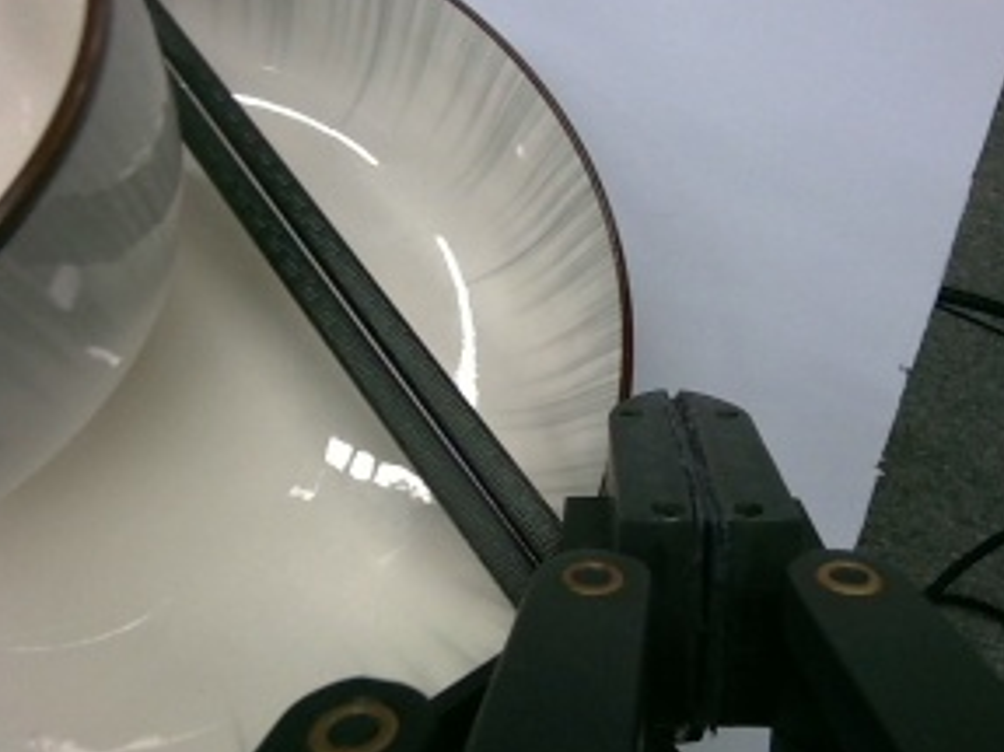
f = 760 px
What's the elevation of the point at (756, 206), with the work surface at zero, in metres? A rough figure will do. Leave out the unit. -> 0.00
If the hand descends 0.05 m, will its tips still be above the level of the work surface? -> No
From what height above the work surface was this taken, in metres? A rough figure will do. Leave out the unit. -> 0.14
